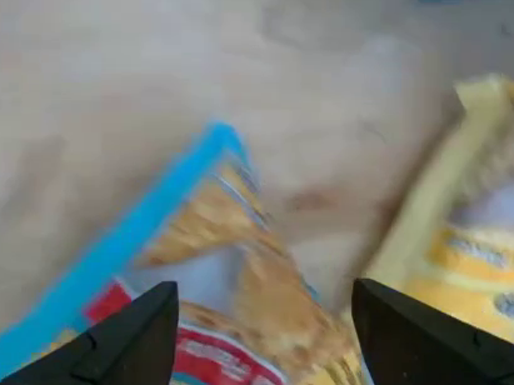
Measuring in pixels up from the bottom edge of the photo, is the red-and-yellow snack packet at pixel x=234, y=319 at a lesser height than the yellow packet at pixel x=503, y=248?
Answer: Yes.
Turn the image a quarter turn anticlockwise: which of the yellow packet at pixel x=503, y=248 or the red-and-yellow snack packet at pixel x=234, y=319 is then nearer the right-hand edge?
Answer: The red-and-yellow snack packet.
If a sheet were pulled sideways across the picture so it covered the red-and-yellow snack packet at pixel x=234, y=319 before the yellow packet at pixel x=503, y=248, which side would it come from, right or left?
Answer: Left.
A gripper sweeps horizontally across the image from the left edge to the right edge. Which does it pass first, the red-and-yellow snack packet at pixel x=234, y=319 or the yellow packet at pixel x=503, y=248?
Answer: The red-and-yellow snack packet.
